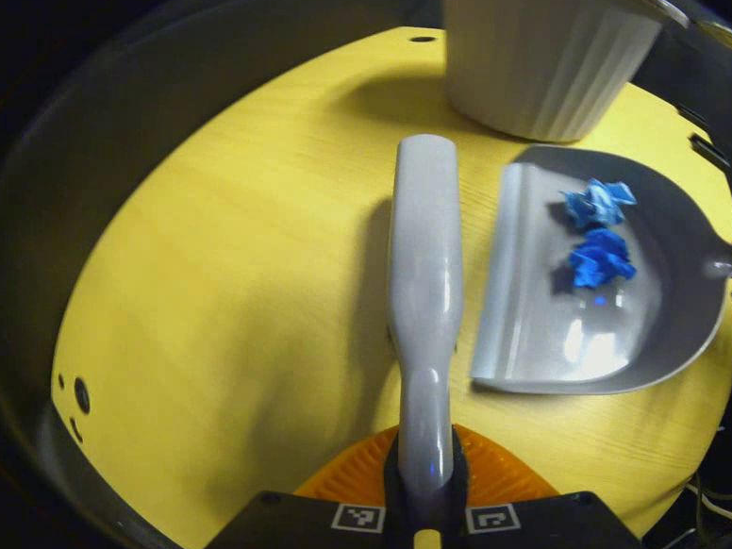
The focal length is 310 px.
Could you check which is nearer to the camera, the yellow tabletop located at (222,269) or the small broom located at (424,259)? Comparing how far the yellow tabletop located at (222,269) and the small broom located at (424,259) are from the camera, the nearer is the small broom.
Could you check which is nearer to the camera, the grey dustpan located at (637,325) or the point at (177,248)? Comparing how far the grey dustpan located at (637,325) and the point at (177,248) are from the camera, the nearer is the grey dustpan located at (637,325).
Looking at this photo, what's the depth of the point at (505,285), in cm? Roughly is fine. The distance between the lens and the point at (505,285) is 20 cm.
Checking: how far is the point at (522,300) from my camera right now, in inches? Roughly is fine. The estimated depth of the point at (522,300) from the camera is 7 in.
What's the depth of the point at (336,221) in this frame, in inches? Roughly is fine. Seen from the camera, the point at (336,221) lies at a depth of 10 in.
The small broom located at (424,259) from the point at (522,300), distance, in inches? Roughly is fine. The straight-line distance between the small broom located at (424,259) and the point at (522,300) is 4 in.
